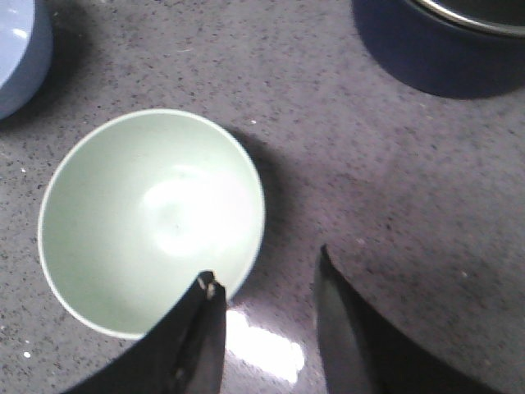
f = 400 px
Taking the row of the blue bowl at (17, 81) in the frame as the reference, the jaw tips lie below it.
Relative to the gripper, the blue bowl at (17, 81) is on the left.
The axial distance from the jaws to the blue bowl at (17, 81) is 183 mm.
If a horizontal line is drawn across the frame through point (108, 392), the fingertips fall above it.
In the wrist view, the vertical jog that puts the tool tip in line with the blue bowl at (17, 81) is 42 mm up.
